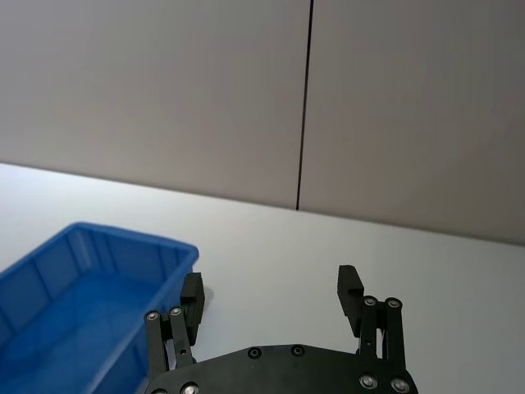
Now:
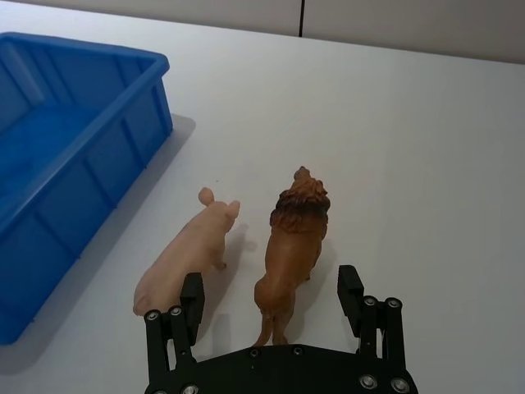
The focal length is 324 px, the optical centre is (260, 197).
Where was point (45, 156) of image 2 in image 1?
[89, 322]
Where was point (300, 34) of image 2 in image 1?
[297, 207]
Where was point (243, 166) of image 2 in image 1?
[252, 336]
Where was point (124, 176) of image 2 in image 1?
hidden
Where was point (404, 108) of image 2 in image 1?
[383, 280]
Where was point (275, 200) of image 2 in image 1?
hidden
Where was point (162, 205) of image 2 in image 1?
hidden
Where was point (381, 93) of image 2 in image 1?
[364, 265]
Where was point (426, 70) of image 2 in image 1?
[399, 243]
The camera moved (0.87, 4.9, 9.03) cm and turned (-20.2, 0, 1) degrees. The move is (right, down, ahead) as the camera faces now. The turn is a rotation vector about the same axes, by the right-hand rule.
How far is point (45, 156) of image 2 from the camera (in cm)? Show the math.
In image 1: (89, 322)
Lens distortion: small
With the camera's turn undone = (89, 322) rotated by (20.2, 0, -1) degrees = (102, 205)
Shift in x = 102 - 45 = 57 px
Pixels from centre = 102 - 260 = -158 px
Depth = (focal length * move right - pixels from centre * move ahead) / shift = (324 * 0.87 - (-158) * 9.03) / 57 = (281.88 - (-1426.74)) / 57 = 1708.62 / 57 = 30.0 cm
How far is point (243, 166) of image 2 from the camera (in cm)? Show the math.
In image 1: (252, 336)
Lens distortion: small
With the camera's turn undone = (252, 336) rotated by (20.2, 0, -1) degrees = (254, 214)
Shift in y = 214 - 166 = 48 px
Pixels from centre = 214 - 197 = 17 px
Depth = (focal length * move down - pixels from centre * move ahead) / shift = (324 * 4.9 - 17 * 9.03) / 48 = (1587.6 - 153.51) / 48 = 1434.09 / 48 = 29.9 cm
